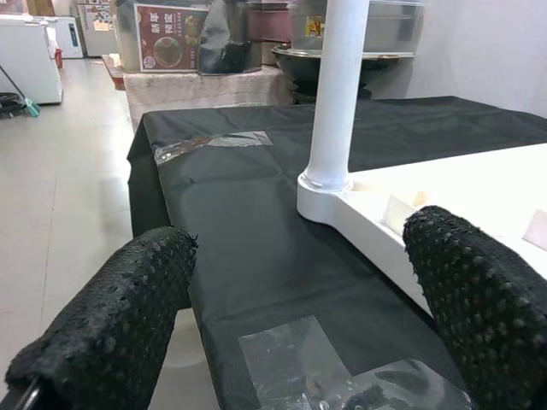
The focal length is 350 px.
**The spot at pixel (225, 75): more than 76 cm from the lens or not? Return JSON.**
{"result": true}

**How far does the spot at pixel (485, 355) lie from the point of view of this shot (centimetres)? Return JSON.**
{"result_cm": 6.7}

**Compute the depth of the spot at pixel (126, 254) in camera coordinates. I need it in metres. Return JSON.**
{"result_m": 0.077}

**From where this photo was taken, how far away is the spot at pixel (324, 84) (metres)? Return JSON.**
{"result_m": 0.321}

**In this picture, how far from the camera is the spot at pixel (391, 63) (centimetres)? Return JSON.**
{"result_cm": 107.4}

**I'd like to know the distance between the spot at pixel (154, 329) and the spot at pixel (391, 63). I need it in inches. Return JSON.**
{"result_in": 45.7}

